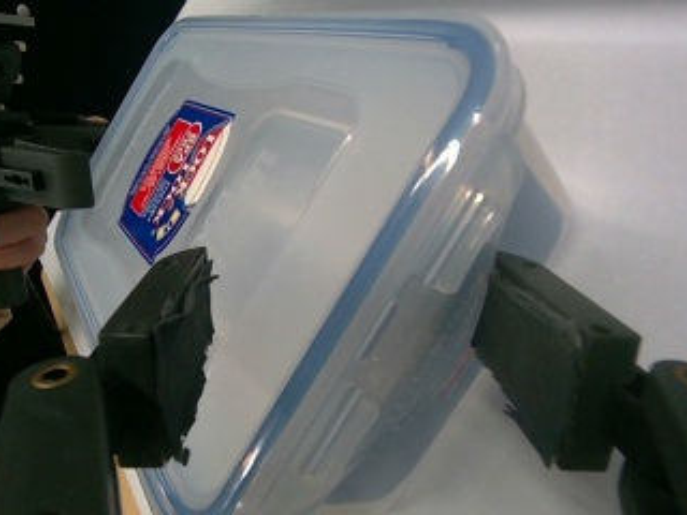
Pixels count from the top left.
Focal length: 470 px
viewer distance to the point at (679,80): 13.7 centimeters
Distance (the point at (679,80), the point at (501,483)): 12.1 centimeters
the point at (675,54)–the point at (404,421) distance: 13.2 centimeters
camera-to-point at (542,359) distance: 7.6 centimeters
